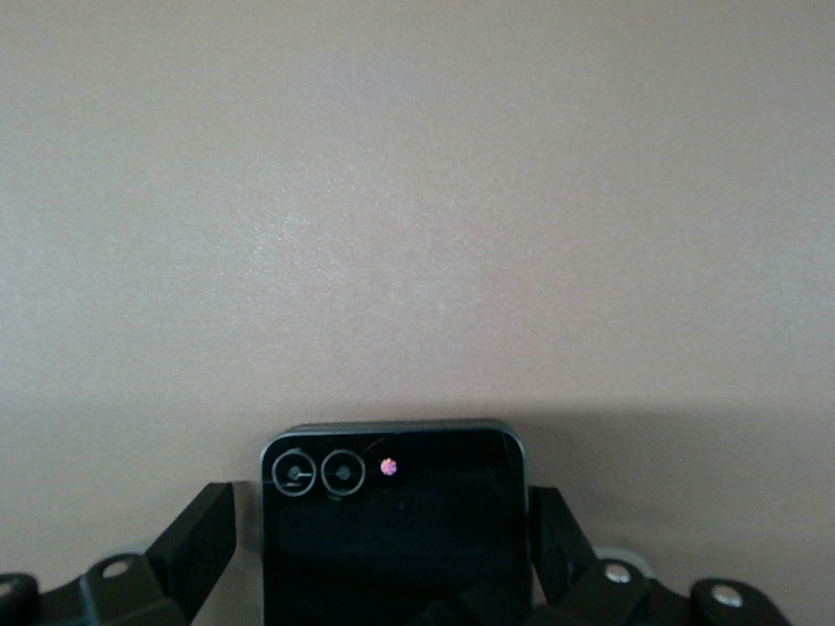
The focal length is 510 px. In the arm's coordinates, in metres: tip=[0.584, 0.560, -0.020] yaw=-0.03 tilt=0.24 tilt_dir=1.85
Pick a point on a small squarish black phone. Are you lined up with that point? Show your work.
Small squarish black phone: at (394, 523)
Going straight down, the gripper lands at: (387, 498)
Error right in the picture ≈ 0.006 m
Error up in the picture ≈ 0.000 m
Picture right, in the arm's axes = (cos(yaw), sin(yaw)) = (cos(-0.03), sin(-0.03)) = (1.000, -0.030)
Picture up, in the arm's axes = (-sin(yaw), cos(yaw)) = (0.030, 1.000)
Move = error right * picture right + error up * picture up = 0.006 * (1.000, -0.030) + 0.000 * (0.030, 1.000) = (0.006, 0.000) m
Goal = tip + move = (0.584, 0.560) + (0.006, 0.000) = (0.590, 0.560) m
Length of the move = sqrt(0.006^2 + 0.000^2) = 0.006 m
Lined up (within 0.02 m)? 0.006 < 0.02, so yes
